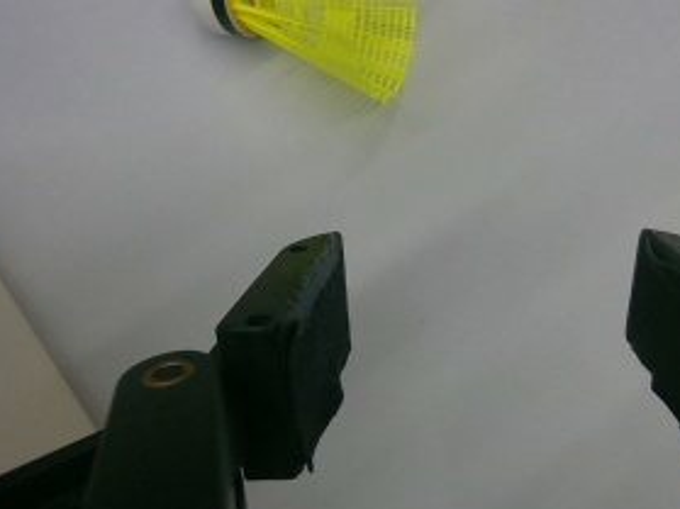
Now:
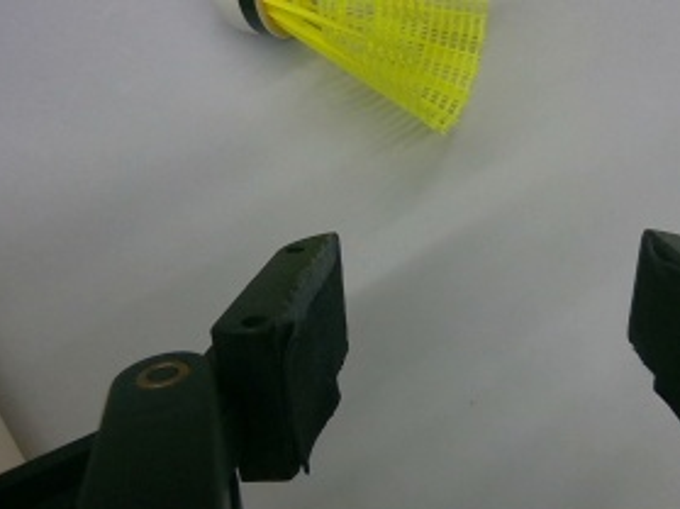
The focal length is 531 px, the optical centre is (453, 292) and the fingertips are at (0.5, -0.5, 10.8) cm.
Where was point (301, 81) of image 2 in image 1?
[267, 74]
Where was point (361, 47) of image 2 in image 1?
[316, 40]
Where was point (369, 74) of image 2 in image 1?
[324, 61]
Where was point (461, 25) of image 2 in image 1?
[396, 18]
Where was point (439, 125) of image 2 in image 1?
[383, 98]
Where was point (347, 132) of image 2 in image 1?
[307, 112]
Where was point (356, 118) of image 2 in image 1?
[314, 101]
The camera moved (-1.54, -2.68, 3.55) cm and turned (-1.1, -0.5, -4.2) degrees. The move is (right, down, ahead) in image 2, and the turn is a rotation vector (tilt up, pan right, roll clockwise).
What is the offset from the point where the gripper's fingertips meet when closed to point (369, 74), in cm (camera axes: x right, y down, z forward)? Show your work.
Same point in image 1: (324, 61)
Lens distortion: small
Without the rotation = (324, 61) rotated by (1.1, 0.5, 4.2) degrees = (346, 40)
Disparity in y = 40 - 74 = -34 px
Pixels from centre = 40 - 292 = -252 px
Depth = (focal length · move down - pixels from centre · move ahead) / disparity = (531 · (-2.68) - (-252) · 3.55) / (-34) = (-1423.08 - (-894.6)) / (-34) = -528.48 / (-34) = 15.5 cm
Right of the camera = (x - centre x) · depth / focal length = (369 - 453) · 15.5 / 531 = -2.5 cm
Down from the camera = (y - centre y) · depth / focal length = (74 - 292) · 15.5 / 531 = -6.4 cm
From the fingertips = (right, down, depth) - fingertips = (-2.5, -6.4, 15.5) - (0.5, -0.5, 10.8) = (-3.0, -5.9, 4.7) cm
Would closing now pinch that exact spot? no
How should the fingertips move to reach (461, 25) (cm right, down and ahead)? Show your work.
Same point in image 1: (396, 18)
Lens distortion: small
Without the rotation = (396, 18) rotated by (1.1, 0.5, 4.2) degrees = (421, 2)
Disparity in x = 421 - 461 = -40 px
Pixels from centre = 421 - 453 = -32 px
Depth = (focal length · move right - pixels from centre · move ahead) / disparity = (531 · (-1.54) - (-32) · 3.55) / (-40) = (-817.74 - (-113.6)) / (-40) = -704.14 / (-40) = 17.6 cm
Right of the camera = (x - centre x) · depth / focal length = (461 - 453) · 17.6 / 531 = 0.3 cm
Down from the camera = (y - centre y) · depth / focal length = (25 - 292) · 17.6 / 531 = -8.8 cm
From the fingertips = (right, down, depth) - fingertips = (0.3, -8.8, 17.6) - (0.5, -0.5, 10.8) = (-0.2, -8.3, 6.8) cm
Would closing now pinch that exact spot? no
